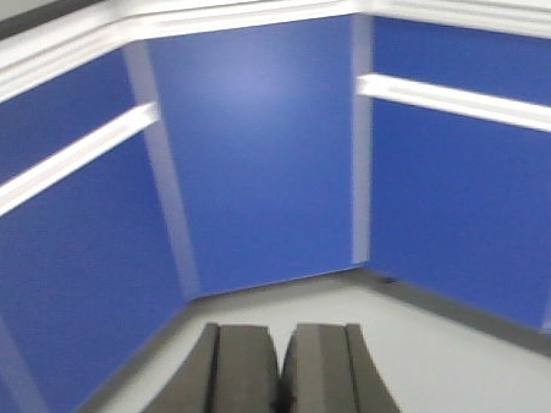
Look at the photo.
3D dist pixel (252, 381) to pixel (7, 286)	899 mm
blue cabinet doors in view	True
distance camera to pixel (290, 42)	1001 mm
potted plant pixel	Not in view
